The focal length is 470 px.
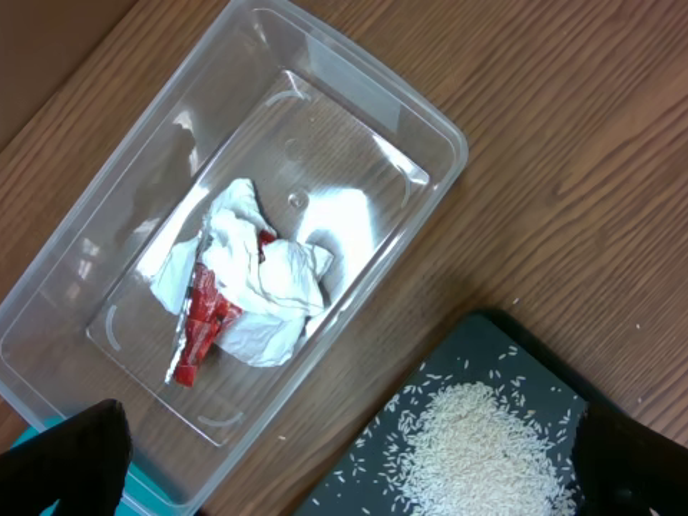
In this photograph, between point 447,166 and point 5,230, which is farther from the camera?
point 5,230

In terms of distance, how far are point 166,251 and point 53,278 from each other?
0.307ft

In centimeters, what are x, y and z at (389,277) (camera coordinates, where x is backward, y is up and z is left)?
(-38.3, -1.6, -3.7)

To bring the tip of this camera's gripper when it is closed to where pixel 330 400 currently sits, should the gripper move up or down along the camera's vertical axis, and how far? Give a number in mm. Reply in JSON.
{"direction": "down", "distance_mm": 84}

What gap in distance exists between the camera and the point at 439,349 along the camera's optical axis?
0.373 m

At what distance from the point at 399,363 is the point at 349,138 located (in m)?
0.191

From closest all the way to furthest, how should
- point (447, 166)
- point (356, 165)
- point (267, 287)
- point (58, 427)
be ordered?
1. point (58, 427)
2. point (447, 166)
3. point (267, 287)
4. point (356, 165)

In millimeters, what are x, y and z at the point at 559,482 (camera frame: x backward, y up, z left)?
(-364, -178, -171)

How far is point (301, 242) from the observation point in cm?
38.9

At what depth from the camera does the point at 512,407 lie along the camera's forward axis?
1.206 feet

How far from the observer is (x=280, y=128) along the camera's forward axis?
39.2 cm

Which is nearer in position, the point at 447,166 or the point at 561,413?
the point at 447,166

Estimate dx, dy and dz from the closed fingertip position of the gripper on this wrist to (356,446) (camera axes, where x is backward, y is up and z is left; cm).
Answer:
(-28.5, -12.0, -0.9)

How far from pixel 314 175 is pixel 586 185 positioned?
0.726 ft

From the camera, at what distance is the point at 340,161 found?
1.271ft

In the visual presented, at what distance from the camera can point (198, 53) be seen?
11.75 inches

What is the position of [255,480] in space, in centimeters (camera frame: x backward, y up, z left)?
(-39.1, -18.7, 7.4)

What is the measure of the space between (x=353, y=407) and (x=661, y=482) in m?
0.331

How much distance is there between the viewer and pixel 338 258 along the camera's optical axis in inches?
15.21

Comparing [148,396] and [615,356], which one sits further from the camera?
[148,396]

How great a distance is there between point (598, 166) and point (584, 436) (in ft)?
1.106

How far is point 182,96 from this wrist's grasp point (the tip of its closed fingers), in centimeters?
28.3

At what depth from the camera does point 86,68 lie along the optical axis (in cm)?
41.0

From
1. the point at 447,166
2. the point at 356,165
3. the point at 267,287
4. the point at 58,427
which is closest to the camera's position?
the point at 58,427

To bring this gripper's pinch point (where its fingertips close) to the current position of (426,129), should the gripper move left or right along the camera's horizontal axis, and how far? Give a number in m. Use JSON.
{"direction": "right", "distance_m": 0.052}

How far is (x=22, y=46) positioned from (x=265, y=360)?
30.2 centimetres

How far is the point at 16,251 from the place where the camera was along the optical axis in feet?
1.359
